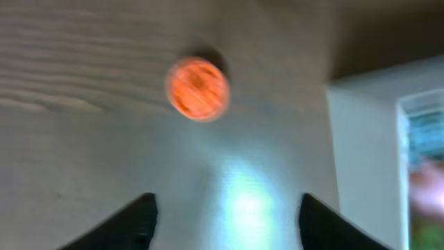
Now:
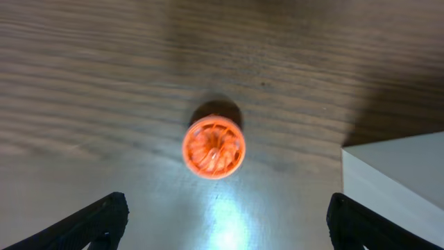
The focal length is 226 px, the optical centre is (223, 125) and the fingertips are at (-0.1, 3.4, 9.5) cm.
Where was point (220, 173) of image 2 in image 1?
[208, 115]
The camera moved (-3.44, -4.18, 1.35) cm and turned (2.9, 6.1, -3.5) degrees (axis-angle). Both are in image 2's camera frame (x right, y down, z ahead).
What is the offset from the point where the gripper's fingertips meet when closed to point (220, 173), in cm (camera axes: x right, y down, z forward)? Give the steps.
Match in image 1: (208, 115)
Lens distortion: small
Corrected for the turn = (208, 115) rotated by (-2.9, -6.1, 3.5) degrees = (184, 125)
Disparity in y = 125 - 173 = -48 px
Pixels from centre = 125 - 125 = 0 px
Depth = (focal length · move down - pixels from centre · move ahead) / disparity = (226 · (-4.18) - 0 · 1.35) / (-48) = (-944.68 - 0) / (-48) = -944.68 / (-48) = 19.7 cm
Right of the camera = (x - centre x) · depth / focal length = (220 - 223) · 19.7 / 226 = -0.3 cm
Down from the camera = (y - centre y) · depth / focal length = (173 - 125) · 19.7 / 226 = 4.2 cm
Offset = (right, down, depth) - fingertips = (-0.3, 4.2, 19.7) - (-0.1, 3.4, 9.5) = (-0.2, 0.8, 10.2) cm
Would closing now pinch that exact spot? no
